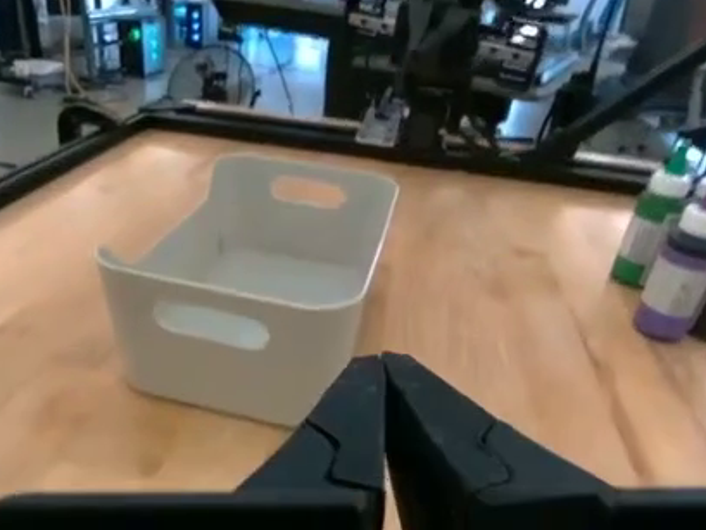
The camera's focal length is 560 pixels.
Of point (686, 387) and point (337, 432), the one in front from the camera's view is point (337, 432).
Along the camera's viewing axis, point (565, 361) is 38.4 cm out.
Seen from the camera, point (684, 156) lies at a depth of 45.1 cm.
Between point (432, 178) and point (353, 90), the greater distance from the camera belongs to point (353, 90).
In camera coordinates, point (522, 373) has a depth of 36.8 cm.
